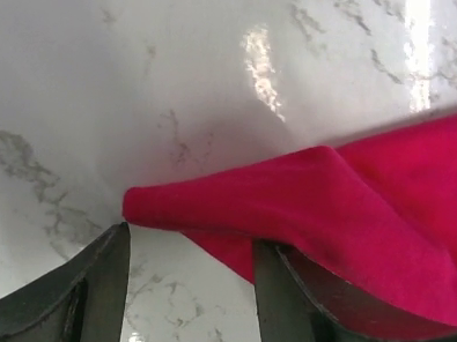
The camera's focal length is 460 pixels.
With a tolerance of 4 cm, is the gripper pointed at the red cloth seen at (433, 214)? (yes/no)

No

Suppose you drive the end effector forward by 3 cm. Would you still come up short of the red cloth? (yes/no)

No

